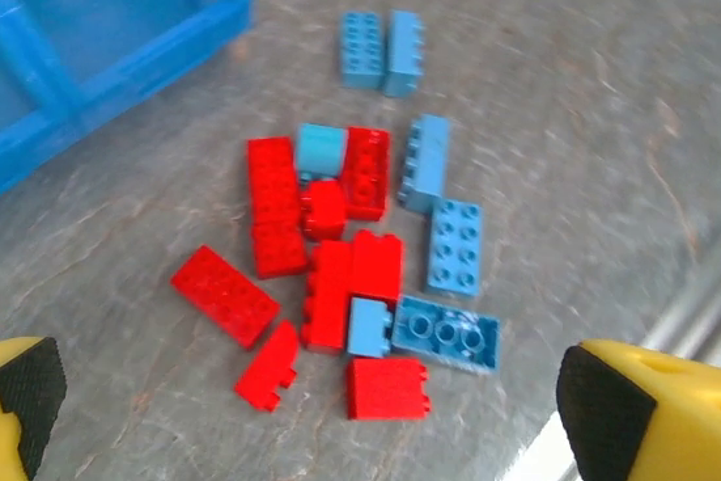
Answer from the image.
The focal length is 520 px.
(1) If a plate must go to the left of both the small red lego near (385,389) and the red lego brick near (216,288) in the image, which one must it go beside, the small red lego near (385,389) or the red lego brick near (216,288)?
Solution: The red lego brick
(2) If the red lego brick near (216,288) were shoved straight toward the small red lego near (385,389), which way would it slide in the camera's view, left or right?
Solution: Right
